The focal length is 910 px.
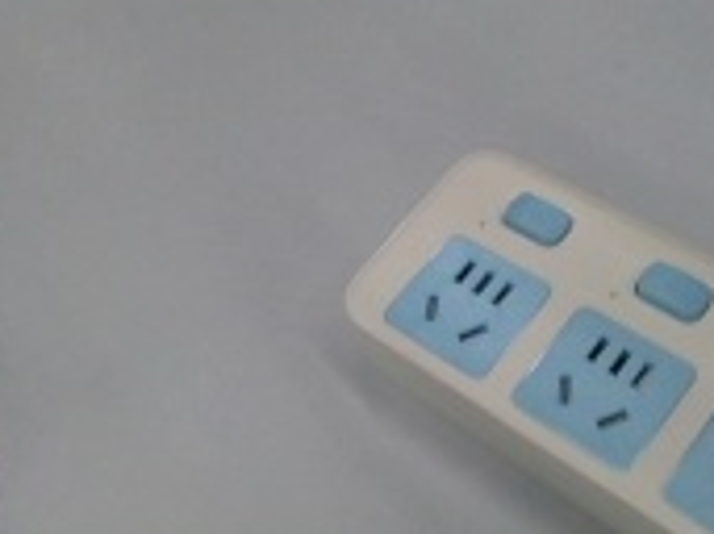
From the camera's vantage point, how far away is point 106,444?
0.911ft

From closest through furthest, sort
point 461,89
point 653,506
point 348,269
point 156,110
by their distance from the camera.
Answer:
point 653,506 < point 348,269 < point 461,89 < point 156,110

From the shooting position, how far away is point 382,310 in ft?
0.82

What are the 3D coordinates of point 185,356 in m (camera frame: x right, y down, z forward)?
(-0.055, 0.029, 0.289)

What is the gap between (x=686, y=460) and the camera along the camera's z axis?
216mm

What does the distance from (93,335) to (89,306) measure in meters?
0.01

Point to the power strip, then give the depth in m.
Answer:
(640, 385), 0.227 m

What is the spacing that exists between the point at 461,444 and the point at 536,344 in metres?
0.04

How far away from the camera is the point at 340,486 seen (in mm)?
257

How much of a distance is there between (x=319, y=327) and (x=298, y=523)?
62 mm

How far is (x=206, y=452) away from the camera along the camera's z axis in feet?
0.89

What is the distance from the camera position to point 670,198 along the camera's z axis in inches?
11.33

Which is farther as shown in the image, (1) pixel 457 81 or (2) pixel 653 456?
(1) pixel 457 81

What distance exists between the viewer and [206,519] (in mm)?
259

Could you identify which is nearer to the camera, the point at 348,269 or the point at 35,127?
the point at 348,269

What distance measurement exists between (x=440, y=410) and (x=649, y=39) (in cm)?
15.9

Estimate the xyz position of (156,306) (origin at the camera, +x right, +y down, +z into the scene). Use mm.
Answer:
(-67, 13, 301)

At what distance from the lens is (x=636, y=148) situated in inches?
11.79
